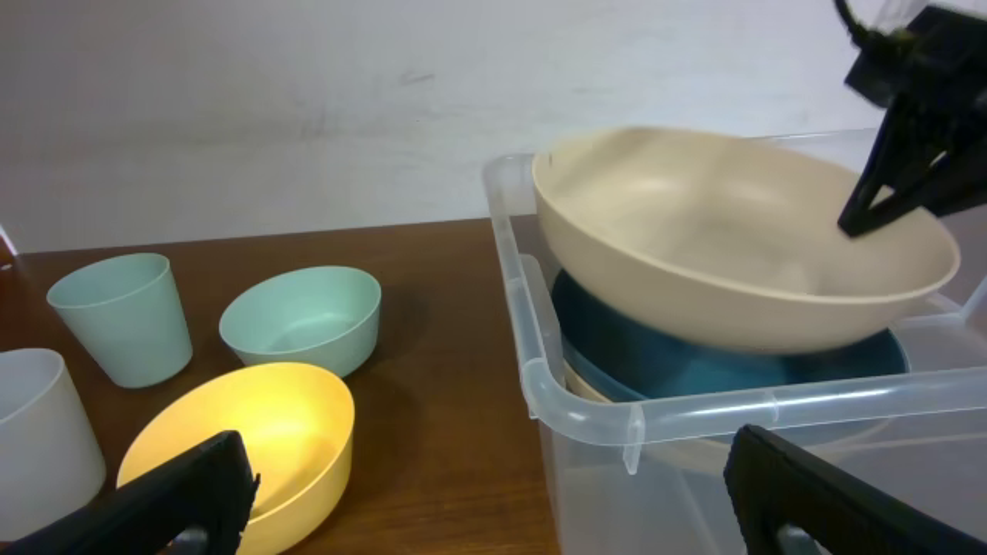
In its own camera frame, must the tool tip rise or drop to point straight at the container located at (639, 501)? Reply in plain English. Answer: It has to go down to point at the container located at (639, 501).
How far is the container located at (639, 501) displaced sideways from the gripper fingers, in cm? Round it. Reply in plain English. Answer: Should be 7cm right.
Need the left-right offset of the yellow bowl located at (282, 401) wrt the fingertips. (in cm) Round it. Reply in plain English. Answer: That's 13cm left.
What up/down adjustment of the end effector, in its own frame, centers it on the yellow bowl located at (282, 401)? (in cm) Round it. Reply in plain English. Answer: The up/down offset of the yellow bowl located at (282, 401) from the tool axis, in the end effector's frame, is 14cm down.
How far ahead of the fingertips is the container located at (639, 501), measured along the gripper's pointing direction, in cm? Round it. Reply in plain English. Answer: Around 9cm to go.
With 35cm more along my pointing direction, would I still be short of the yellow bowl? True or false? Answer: false
